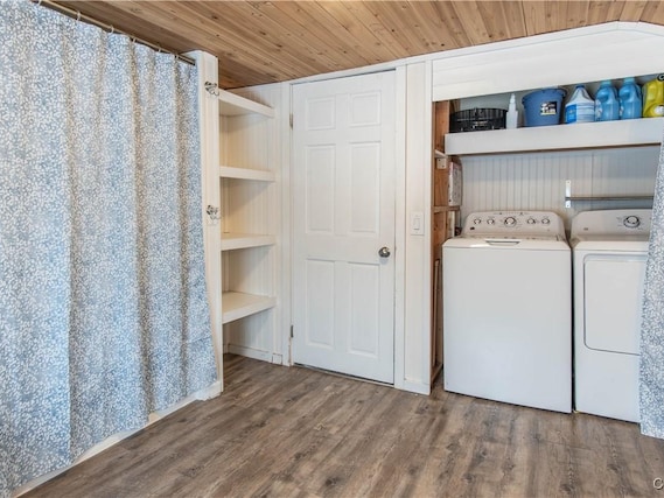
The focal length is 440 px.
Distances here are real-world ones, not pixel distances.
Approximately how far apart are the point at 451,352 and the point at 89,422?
2.08m

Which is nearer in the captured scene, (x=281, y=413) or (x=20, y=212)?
(x=20, y=212)

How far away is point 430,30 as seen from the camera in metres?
2.34

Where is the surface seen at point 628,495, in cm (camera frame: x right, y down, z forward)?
(124, 103, 186)

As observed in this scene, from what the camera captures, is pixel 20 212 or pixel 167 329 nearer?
pixel 20 212

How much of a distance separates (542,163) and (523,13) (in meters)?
1.35

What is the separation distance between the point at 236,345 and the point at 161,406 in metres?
1.28

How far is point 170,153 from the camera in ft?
7.95

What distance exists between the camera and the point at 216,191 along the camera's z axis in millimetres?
2770

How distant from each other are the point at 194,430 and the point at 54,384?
0.81 meters

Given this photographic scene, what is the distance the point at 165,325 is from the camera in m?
2.42

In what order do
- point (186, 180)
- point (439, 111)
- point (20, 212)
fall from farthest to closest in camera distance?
point (439, 111)
point (186, 180)
point (20, 212)

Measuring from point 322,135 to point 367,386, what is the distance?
1789 millimetres

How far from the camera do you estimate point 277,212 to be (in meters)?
3.38

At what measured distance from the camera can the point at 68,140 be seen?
191 cm

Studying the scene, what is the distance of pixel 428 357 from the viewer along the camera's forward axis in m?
2.88

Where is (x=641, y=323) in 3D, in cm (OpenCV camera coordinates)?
(165, 40, 237)

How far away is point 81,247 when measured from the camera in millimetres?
1981

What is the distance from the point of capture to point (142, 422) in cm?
227

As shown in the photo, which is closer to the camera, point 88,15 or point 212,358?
point 88,15

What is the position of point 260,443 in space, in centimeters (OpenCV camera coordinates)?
(-37, 101, 227)

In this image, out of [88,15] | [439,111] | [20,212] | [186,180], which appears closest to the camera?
[20,212]

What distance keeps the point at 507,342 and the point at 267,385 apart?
1.59 metres
